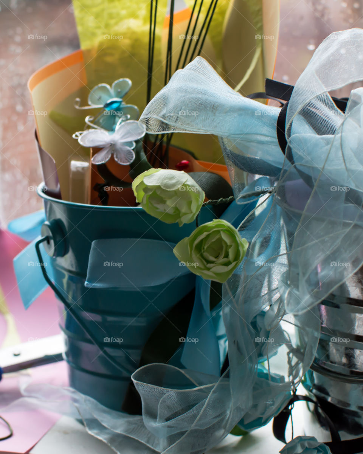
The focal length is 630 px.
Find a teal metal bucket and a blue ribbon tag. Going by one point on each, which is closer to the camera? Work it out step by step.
Teal metal bucket: at (104, 304), depth ≈ 32.2 cm
Blue ribbon tag: at (31, 272), depth ≈ 38.1 cm
Depths: 32.2 < 38.1
Closer: teal metal bucket
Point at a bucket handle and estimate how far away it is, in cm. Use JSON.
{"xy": [75, 313], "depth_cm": 33.1}
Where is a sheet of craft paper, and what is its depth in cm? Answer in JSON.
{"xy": [61, 112], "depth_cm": 39.3}
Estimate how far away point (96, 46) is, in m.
0.395
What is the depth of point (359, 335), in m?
0.290
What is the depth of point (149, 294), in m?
0.317
